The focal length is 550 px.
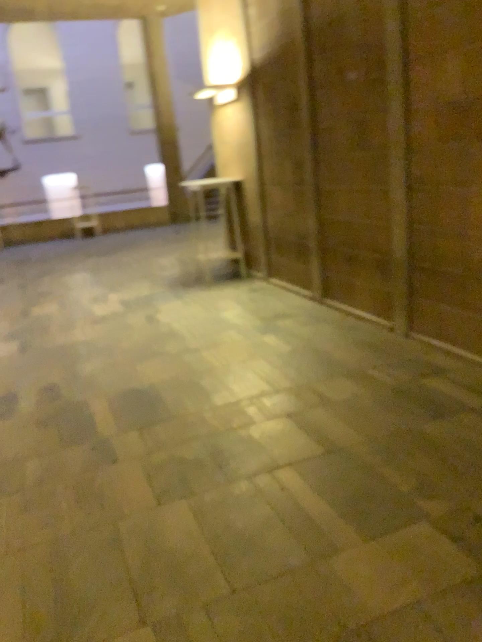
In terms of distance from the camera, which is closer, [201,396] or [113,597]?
[113,597]

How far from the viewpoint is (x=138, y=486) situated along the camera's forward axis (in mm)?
2467

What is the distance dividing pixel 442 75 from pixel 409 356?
174cm

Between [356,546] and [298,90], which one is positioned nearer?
[356,546]

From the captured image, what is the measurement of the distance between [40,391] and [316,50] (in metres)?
3.38

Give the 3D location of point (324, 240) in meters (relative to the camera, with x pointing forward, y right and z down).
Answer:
(4.66, 0.72, -0.63)

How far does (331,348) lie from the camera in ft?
12.7

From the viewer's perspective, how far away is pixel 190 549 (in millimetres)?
2018

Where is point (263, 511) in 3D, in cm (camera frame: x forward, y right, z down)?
(220, 10, 80)

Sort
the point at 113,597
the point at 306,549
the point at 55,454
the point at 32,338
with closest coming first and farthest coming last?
1. the point at 113,597
2. the point at 306,549
3. the point at 55,454
4. the point at 32,338

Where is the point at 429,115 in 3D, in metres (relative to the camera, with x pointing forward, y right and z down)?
(3.34, 1.16, -1.22)

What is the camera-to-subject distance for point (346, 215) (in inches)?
171

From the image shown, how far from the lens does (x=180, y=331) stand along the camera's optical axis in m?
4.68

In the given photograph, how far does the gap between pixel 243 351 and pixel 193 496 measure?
1.78 metres

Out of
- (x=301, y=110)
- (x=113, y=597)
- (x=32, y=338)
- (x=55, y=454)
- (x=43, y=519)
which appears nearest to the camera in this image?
(x=113, y=597)

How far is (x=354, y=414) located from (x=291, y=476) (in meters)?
0.66

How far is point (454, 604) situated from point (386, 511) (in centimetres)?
46

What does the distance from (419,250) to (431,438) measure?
149 cm

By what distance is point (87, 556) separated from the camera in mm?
2043

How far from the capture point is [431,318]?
3.70m

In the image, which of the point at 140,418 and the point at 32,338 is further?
the point at 32,338

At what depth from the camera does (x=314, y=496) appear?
2.26m

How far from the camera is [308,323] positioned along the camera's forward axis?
4480mm
